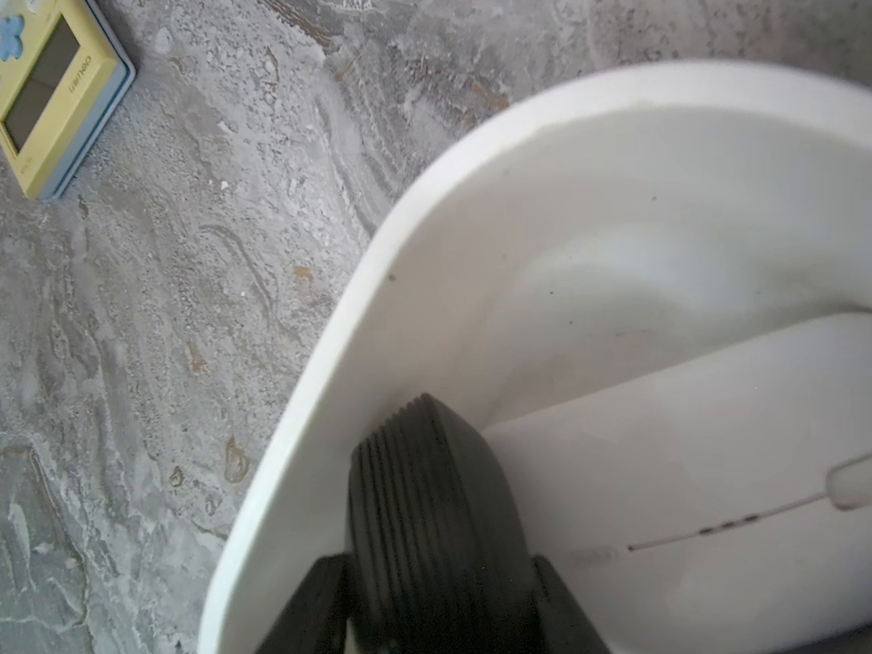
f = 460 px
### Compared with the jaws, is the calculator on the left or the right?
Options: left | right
left

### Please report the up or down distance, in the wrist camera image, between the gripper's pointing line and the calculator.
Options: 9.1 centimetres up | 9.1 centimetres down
9.1 centimetres up

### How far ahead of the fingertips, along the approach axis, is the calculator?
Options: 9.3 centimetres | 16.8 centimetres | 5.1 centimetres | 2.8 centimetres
16.8 centimetres

